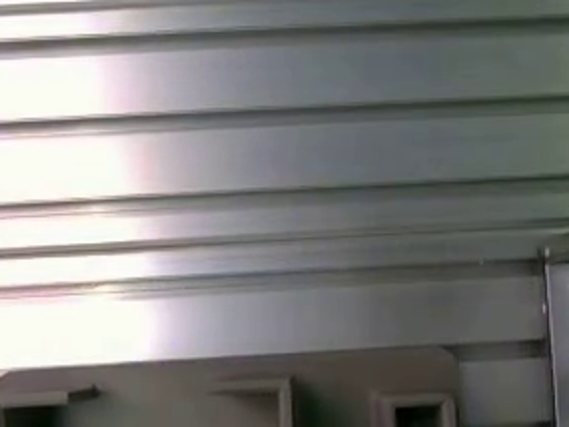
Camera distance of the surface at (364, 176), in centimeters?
39.0 centimeters
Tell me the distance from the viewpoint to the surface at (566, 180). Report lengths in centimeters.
38.8 centimeters
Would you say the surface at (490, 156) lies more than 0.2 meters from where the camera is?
yes
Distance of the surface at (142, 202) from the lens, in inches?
15.4 inches
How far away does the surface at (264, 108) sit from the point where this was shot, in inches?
15.7 inches
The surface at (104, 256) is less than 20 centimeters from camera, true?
no
